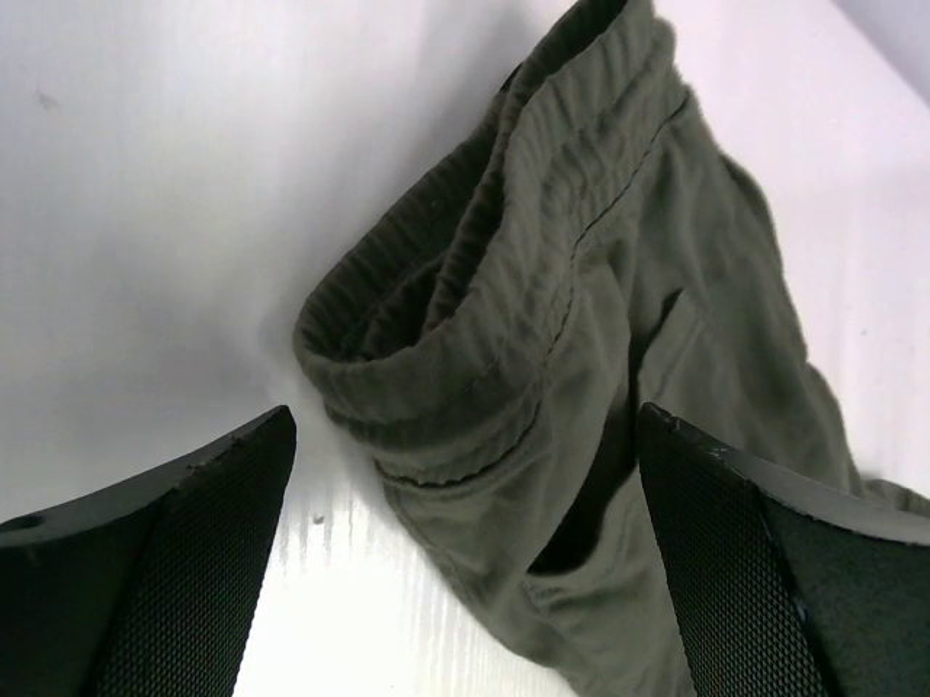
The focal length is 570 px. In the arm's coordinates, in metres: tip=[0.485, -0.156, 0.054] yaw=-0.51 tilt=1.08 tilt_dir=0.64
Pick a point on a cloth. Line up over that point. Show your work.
Cloth: pixel (579, 269)
Spot straight below the gripper: (456, 417)
Error right in the picture ≈ 0.050 m
Error up in the picture ≈ 0.045 m
Picture right, in the arm's axes = (cos(yaw), sin(yaw)) = (cos(-0.51), sin(-0.51)) = (0.873, -0.488)
Picture up, in the arm's axes = (-sin(yaw), cos(yaw)) = (0.488, 0.873)
Move = error right · picture right + error up · picture up = 0.050 · (0.873, -0.488) + 0.045 · (0.488, 0.873) = (0.066, 0.015) m
Target = tip + move = (0.485, -0.156) + (0.066, 0.015) = (0.551, -0.141) m
Length of the move = √(0.066² + 0.015²) = 0.068 m
Already lined up (within 0.02 m)? 0.068 ≥ 0.02, so no
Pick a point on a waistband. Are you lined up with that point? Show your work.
Waistband: pixel (425, 337)
Spot straight below the gripper: (456, 417)
Error right in the picture ≈ -0.021 m
Error up in the picture ≈ 0.019 m
Picture right, in the arm's axes = (cos(yaw), sin(yaw)) = (cos(-0.51), sin(-0.51)) = (0.873, -0.488)
Picture up, in the arm's axes = (-sin(yaw), cos(yaw)) = (0.488, 0.873)
Move = error right · picture right + error up · picture up = -0.021 · (0.873, -0.488) + 0.019 · (0.488, 0.873) = (-0.009, 0.027) m
Target = tip + move = (0.485, -0.156) + (-0.009, 0.027) = (0.476, -0.129) m
Length of the move = √((-0.009)² + 0.027²) = 0.028 m
Lined up (within 0.02 m)? 0.028 ≥ 0.02, so no
